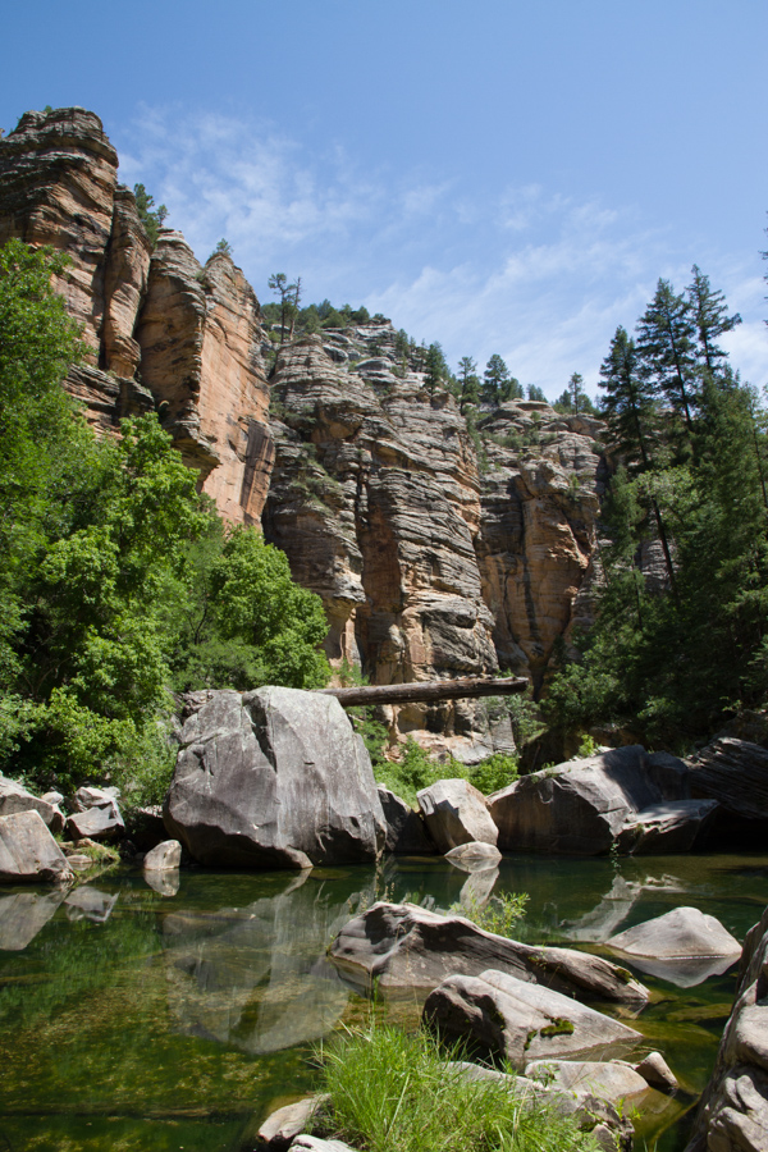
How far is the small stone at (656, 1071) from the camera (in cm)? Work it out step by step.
Edge pixels: (648, 1054), (676, 1089)
Physical size: about 27.1 cm
Apparent size = sqrt((676 - 648)^2 + (1089 - 1054)^2) = 45 px
Focal length: about 670 px
Depth = focal length * physical size / apparent size = 670 * 27.1 / 45 = 403.5 cm
